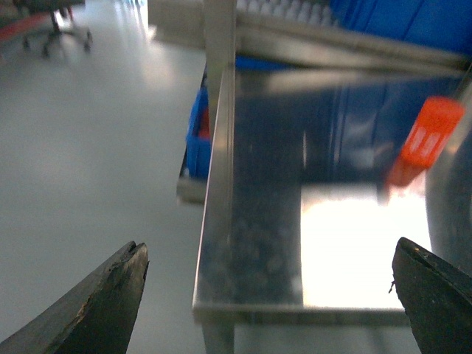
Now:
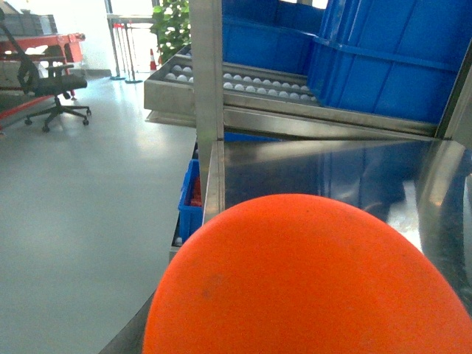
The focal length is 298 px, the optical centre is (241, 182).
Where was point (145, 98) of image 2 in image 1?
[147, 14]
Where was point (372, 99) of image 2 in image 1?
[404, 22]
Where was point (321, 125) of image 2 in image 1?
[343, 52]
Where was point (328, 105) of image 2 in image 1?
[353, 28]
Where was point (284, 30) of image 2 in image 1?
out of view
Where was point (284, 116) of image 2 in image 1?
[301, 42]
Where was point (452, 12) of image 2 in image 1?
out of view
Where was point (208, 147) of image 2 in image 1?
[216, 75]
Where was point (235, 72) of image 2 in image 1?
out of view
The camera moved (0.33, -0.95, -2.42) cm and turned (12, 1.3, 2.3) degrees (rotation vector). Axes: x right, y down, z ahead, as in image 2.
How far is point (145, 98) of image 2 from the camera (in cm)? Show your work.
In image 1: (147, 14)
Lens distortion: small
With the camera's turn undone = (147, 14) rotated by (-12, -1.3, -2.3) degrees = (143, 91)
Shift in y = 91 - 98 = -7 px, too small to triangulate
Depth ≈ 70.9 cm
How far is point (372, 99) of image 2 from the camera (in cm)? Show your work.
In image 1: (404, 22)
Lens distortion: small
With the camera's turn undone = (404, 22) rotated by (-12, -1.3, -2.3) degrees = (377, 91)
Shift in y = 91 - 99 = -8 px, too small to triangulate
Depth ≈ 80.2 cm
